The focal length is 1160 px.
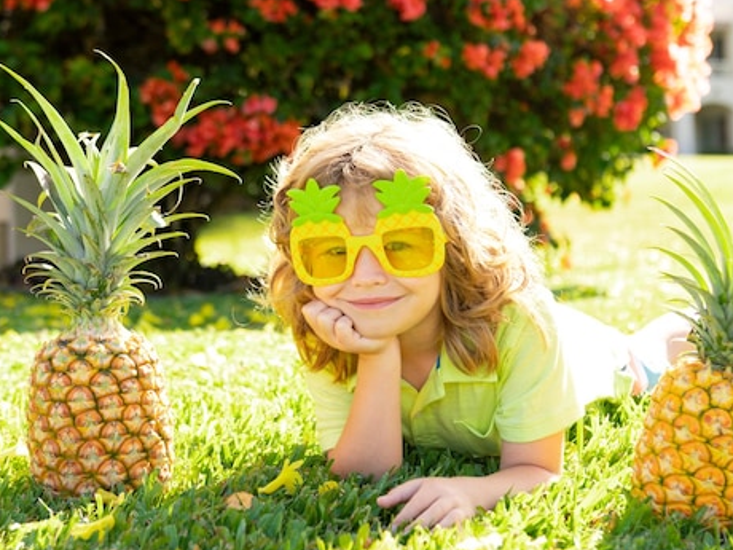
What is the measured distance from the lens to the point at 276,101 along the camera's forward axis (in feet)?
23.4

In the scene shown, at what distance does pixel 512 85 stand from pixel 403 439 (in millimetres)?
4956

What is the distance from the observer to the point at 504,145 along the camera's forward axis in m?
7.64

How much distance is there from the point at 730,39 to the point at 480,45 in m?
33.7

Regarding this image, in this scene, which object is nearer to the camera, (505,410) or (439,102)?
(505,410)

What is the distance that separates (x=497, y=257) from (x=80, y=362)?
42.3 inches

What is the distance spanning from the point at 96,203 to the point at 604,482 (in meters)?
1.41

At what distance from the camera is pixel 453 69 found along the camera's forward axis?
735cm

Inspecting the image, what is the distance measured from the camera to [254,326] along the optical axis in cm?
645

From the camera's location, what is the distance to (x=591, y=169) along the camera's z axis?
325 inches

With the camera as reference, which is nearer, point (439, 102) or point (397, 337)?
point (397, 337)

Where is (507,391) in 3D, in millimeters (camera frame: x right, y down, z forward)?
(362, 299, 2971)

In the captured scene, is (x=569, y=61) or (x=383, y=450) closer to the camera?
(x=383, y=450)

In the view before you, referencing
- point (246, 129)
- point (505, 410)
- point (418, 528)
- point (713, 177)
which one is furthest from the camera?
point (713, 177)

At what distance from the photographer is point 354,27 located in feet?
23.6

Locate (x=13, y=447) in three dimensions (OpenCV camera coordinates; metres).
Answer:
(-1.02, 0.50, 3.36)

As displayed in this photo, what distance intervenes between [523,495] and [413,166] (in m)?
0.84

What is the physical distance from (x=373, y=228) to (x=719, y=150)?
37818mm

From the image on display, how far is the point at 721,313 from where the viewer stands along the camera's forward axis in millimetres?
2521

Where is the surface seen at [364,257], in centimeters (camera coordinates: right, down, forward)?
(-1, -4, 275)

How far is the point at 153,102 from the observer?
7.11m

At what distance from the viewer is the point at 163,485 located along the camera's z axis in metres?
2.83

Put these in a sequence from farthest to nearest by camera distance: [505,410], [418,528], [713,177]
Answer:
[713,177]
[505,410]
[418,528]
